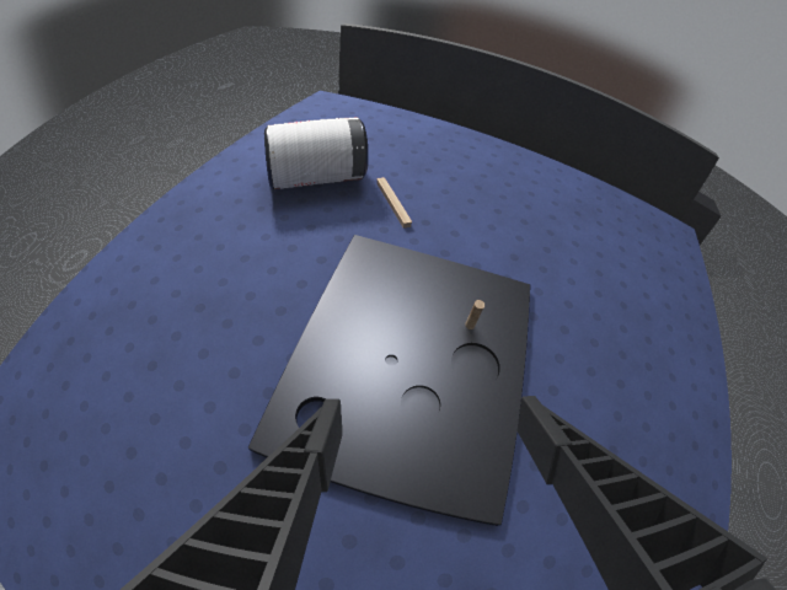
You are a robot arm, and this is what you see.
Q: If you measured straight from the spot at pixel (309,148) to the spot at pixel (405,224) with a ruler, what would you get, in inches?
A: 5
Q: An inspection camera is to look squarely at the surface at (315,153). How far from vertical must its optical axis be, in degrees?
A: 61
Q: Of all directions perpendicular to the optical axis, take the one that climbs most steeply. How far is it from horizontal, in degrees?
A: 39
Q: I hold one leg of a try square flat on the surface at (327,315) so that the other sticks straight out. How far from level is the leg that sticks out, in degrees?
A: 90
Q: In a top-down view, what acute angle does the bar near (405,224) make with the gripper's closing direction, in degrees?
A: 68
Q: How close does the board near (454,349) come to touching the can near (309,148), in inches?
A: 3
